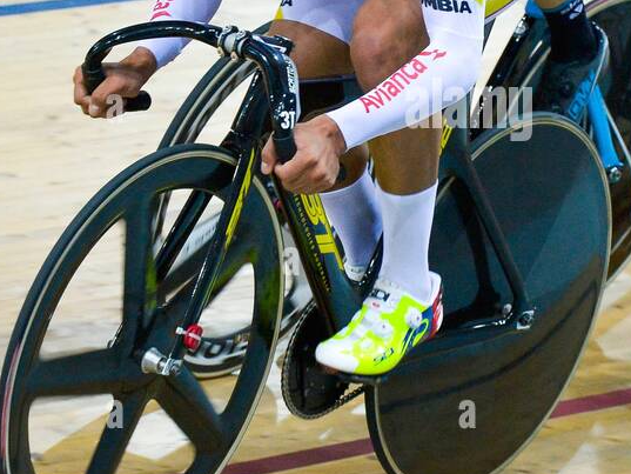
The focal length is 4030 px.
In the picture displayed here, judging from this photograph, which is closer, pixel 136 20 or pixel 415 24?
pixel 415 24

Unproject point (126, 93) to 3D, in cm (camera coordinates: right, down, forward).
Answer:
(-27, -21, 581)

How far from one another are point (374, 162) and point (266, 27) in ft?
1.93

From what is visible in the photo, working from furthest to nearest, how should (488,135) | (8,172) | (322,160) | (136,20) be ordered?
(136,20) → (8,172) → (488,135) → (322,160)

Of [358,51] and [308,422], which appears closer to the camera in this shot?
[358,51]

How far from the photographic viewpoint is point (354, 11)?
626 cm

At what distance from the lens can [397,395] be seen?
6.29 metres

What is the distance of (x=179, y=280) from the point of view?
19.5 ft

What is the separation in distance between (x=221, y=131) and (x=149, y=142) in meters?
0.33

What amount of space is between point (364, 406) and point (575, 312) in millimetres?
406

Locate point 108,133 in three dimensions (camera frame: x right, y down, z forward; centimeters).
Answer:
(-47, -24, 924)

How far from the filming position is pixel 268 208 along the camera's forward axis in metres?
5.93

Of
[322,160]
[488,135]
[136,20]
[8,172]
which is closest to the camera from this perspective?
[322,160]

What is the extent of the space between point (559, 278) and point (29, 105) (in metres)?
2.96

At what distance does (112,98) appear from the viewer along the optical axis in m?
5.77

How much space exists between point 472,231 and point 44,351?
2.33ft

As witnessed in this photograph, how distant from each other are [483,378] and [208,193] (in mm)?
912

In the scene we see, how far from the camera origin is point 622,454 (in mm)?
6872

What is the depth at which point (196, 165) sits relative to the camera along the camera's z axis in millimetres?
5693

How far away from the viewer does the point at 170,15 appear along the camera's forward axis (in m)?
6.09

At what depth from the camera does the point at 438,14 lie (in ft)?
18.5

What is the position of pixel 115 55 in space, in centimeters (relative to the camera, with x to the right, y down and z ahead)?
(-47, -43, 958)
